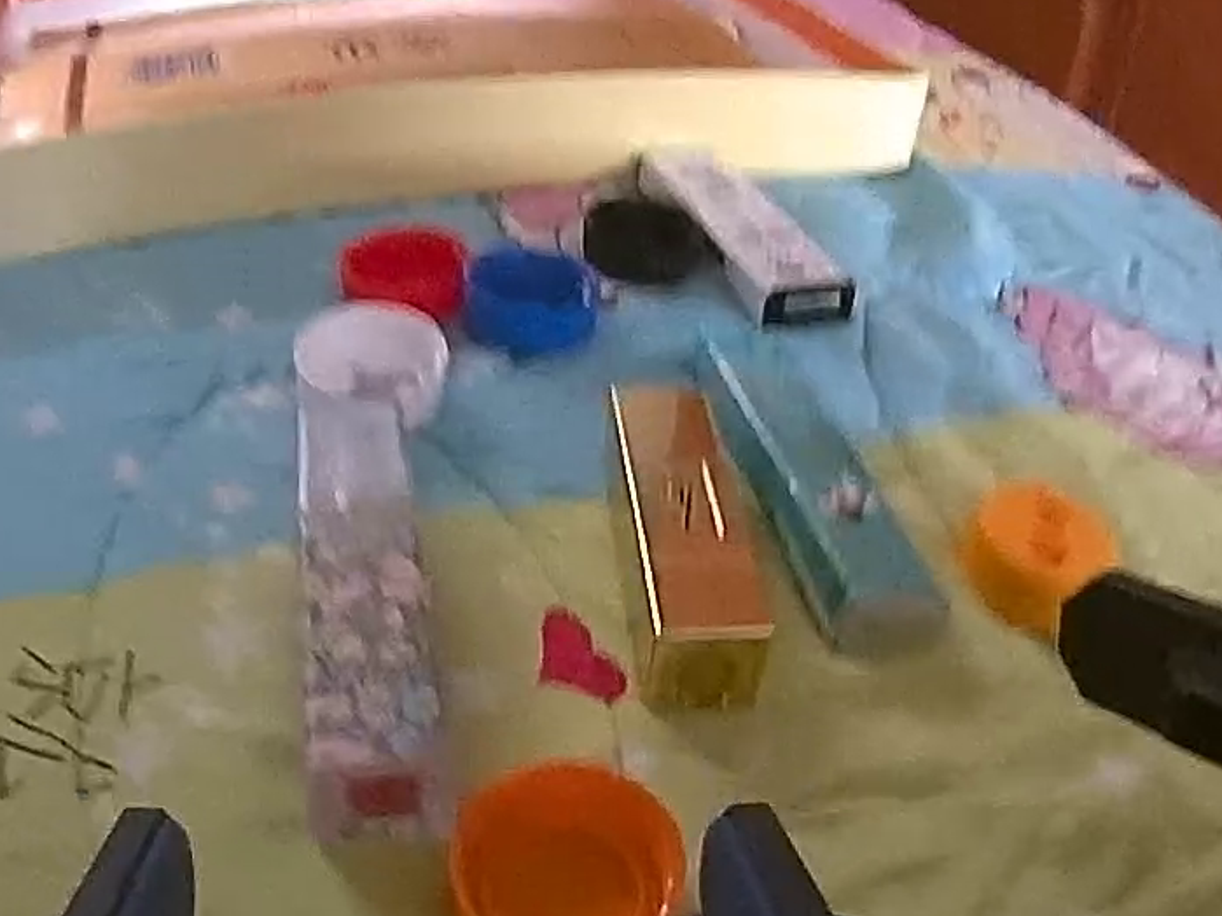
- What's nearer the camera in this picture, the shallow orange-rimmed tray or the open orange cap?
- the open orange cap
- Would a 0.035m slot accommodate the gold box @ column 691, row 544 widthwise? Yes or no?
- yes
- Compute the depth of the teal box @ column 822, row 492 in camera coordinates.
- roughly 0.182m
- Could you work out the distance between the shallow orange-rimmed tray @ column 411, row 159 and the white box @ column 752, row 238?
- roughly 0.091m
